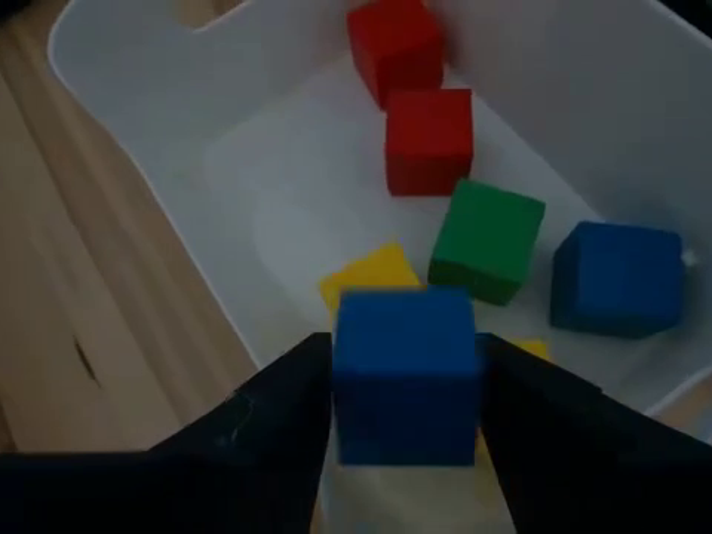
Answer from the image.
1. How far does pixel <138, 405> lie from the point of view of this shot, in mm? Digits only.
189
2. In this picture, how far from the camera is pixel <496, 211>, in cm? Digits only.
15.3
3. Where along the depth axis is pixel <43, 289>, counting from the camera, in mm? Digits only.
214
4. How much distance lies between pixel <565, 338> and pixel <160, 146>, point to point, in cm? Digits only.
17.2
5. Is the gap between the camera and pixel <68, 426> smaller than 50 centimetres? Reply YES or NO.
YES
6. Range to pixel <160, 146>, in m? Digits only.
0.195
